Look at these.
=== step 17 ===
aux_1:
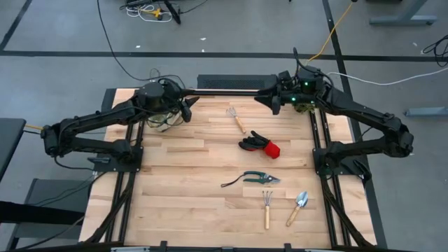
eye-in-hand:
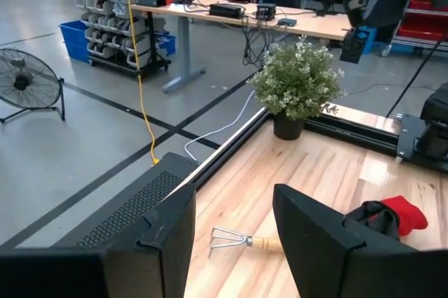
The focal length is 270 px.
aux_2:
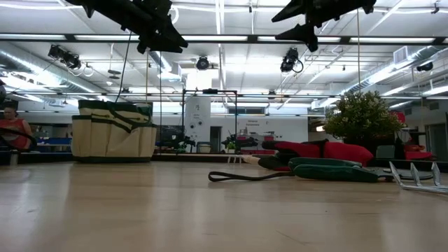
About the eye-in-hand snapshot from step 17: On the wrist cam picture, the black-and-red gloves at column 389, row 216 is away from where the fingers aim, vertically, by 17.0 centimeters down.
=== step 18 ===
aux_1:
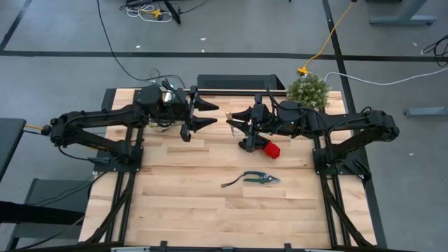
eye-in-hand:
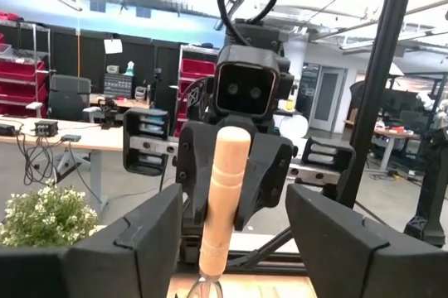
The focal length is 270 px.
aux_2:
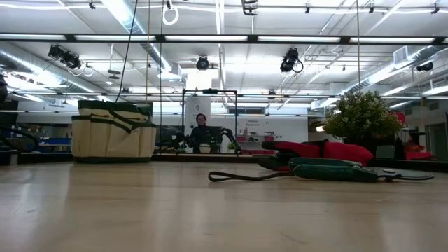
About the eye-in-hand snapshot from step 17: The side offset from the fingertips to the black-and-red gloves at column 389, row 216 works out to 25.2 centimeters right.
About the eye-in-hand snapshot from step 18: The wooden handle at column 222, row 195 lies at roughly 13.8 centimeters from the camera.
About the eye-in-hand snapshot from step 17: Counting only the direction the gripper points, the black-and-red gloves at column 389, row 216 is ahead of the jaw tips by 24.3 centimeters.
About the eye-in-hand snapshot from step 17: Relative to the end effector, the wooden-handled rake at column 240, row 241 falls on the right.
